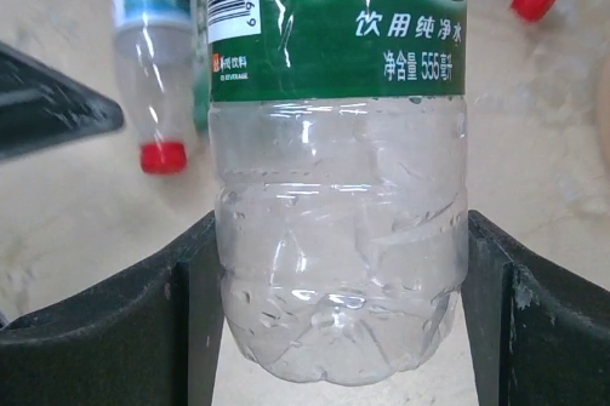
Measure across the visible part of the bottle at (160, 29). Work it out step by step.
Real size ≈ 5.4 cm
Endpoints: (115, 31), (192, 28)
Size in pixels = √((192 − 115)² + (31 − 28)²) = 77 px
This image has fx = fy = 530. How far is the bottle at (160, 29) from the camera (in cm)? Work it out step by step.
Distance from the camera = focal length × real size ÷ size in pixels = 530 × 5.4 ÷ 77 = 37.2 cm
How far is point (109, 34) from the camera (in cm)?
44.7
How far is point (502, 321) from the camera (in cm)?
10.5
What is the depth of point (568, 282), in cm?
9.3
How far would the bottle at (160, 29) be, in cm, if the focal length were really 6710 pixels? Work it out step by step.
Distance from the camera = focal length × real size ÷ size in pixels = 6710 × 5.4 ÷ 77 = 470.6 cm
